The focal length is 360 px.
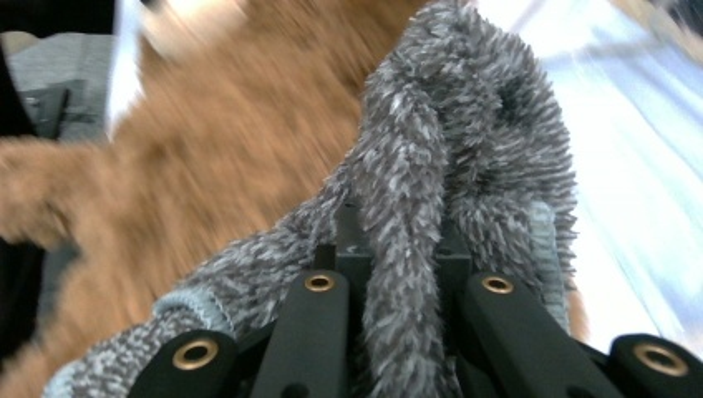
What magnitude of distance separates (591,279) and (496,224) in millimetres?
159

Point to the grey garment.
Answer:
(448,166)

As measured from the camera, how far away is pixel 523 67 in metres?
0.10

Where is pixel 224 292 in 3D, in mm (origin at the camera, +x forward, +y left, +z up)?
(84, 29, -22)

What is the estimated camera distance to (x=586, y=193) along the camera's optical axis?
0.792 feet

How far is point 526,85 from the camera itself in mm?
98

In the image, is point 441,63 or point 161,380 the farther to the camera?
point 441,63

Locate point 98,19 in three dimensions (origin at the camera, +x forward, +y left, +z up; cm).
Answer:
(109.3, 77.0, 55.4)

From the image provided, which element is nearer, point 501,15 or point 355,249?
point 355,249

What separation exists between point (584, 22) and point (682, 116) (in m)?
0.14

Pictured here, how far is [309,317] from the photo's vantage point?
2.44 inches

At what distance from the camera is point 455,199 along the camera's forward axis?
97 millimetres

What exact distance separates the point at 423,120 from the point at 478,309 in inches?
1.73

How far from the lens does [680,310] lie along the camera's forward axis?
19.7 centimetres

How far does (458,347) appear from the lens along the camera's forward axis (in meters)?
0.07

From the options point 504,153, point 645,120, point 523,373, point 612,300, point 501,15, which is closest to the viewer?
point 523,373

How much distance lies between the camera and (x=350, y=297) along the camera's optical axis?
0.08m

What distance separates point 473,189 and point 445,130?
0.02 m
